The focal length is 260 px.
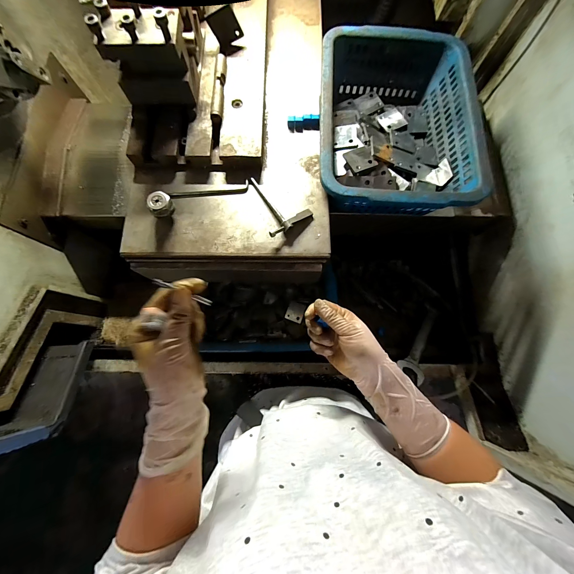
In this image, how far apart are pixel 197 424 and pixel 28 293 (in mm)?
486

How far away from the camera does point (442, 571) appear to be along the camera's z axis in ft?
0.511

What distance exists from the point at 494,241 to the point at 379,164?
367mm

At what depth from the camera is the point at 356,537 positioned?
0.183 m

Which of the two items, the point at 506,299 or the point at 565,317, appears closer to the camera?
the point at 565,317

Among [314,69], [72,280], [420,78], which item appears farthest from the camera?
[72,280]

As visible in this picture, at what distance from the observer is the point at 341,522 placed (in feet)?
0.636

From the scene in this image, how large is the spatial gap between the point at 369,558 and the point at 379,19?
0.998m

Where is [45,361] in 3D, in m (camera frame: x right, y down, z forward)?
(-0.497, 0.153, 0.530)

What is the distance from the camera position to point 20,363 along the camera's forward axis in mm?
479

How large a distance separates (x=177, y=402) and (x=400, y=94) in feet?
2.181

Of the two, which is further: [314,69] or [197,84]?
[314,69]

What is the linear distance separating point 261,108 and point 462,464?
1.810 feet

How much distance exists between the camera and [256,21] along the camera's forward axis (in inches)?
17.19

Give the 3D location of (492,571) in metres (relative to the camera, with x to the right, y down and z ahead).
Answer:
(0.121, 0.167, 0.151)

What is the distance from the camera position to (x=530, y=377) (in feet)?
1.584

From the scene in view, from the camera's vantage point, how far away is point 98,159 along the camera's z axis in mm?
569

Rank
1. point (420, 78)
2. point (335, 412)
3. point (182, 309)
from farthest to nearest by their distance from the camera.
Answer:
point (420, 78)
point (335, 412)
point (182, 309)

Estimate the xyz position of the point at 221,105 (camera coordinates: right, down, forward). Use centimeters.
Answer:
(-10.0, -27.6, 39.2)

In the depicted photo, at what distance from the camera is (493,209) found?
508 millimetres

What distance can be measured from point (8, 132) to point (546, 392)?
1.059m

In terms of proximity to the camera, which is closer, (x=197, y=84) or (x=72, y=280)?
(x=197, y=84)

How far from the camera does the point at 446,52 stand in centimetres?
45.6
